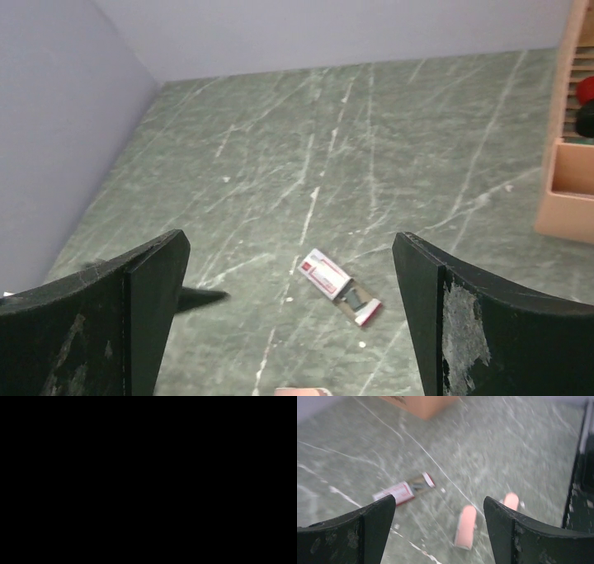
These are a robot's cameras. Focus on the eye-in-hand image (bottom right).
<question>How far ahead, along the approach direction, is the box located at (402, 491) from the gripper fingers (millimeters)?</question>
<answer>91</answer>
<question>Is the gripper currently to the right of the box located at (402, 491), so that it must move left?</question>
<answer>yep</answer>
